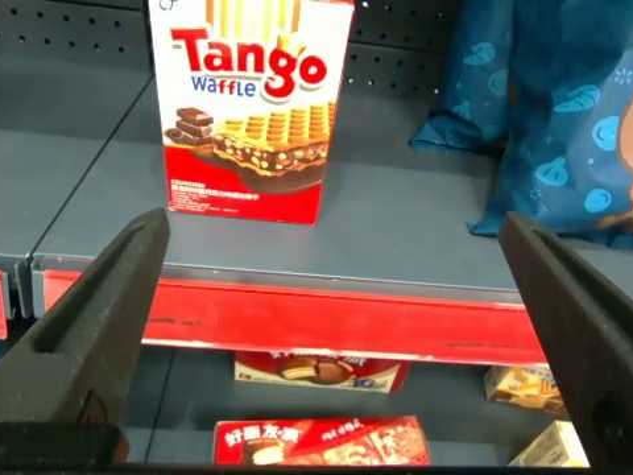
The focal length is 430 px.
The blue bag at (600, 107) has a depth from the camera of 282 millimetres.
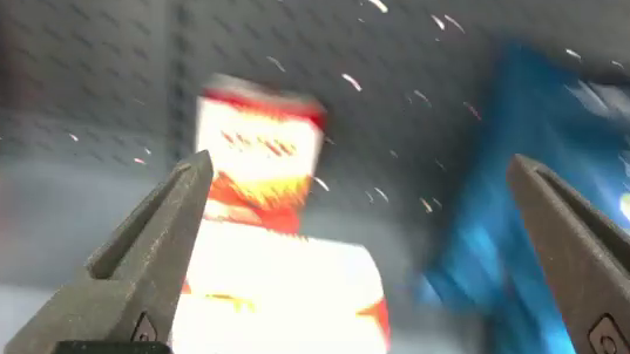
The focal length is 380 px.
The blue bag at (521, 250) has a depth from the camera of 325 millimetres.
